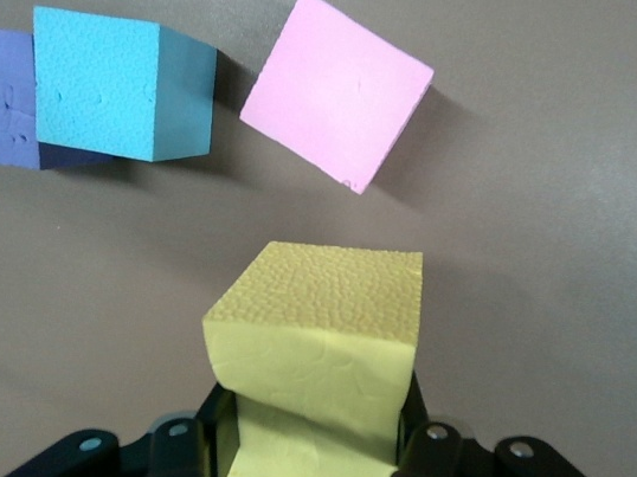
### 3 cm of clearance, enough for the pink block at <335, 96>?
No.

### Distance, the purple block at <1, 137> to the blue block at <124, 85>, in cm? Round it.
Around 7 cm.

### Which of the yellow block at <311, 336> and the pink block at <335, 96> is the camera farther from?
The pink block.

